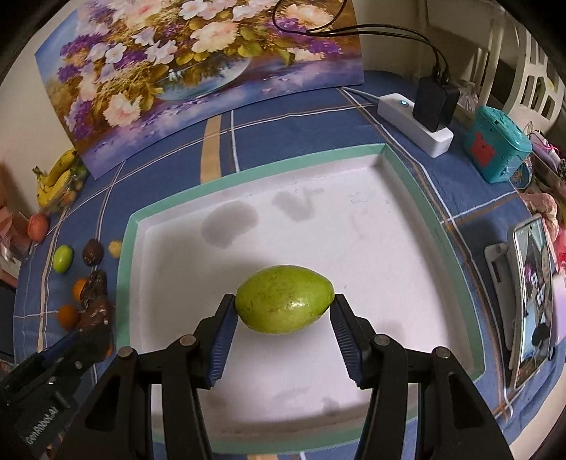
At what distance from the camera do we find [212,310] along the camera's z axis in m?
0.17

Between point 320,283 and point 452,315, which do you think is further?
point 452,315

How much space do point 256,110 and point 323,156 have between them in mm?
186

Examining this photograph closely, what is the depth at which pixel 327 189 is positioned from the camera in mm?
206

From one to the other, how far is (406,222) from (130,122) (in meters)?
0.45

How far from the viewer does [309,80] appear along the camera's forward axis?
0.29m

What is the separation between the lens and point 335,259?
0.17 metres

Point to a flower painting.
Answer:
(198, 67)

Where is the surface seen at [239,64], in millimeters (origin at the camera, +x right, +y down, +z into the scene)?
(-69, -285, 256)

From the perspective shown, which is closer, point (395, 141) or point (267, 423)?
point (267, 423)

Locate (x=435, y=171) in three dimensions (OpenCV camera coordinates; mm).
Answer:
(180, -84, 198)

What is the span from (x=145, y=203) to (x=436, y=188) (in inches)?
13.89

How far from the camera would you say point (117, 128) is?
27.4 cm

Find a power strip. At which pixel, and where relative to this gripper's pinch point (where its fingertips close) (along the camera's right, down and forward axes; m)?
(414, 124), offset (0.168, -0.187, 0.079)

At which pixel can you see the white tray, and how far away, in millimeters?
(417, 198), 163 millimeters

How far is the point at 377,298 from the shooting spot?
0.15m

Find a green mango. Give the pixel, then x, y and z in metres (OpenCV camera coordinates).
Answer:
(285,299), at (0.002, 0.027, 0.101)

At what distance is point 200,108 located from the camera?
0.30m

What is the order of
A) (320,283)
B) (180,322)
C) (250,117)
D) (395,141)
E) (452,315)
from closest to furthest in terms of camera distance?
(320,283) < (452,315) < (180,322) < (395,141) < (250,117)

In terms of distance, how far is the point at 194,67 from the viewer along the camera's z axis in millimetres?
242

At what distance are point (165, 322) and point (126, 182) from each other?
255mm
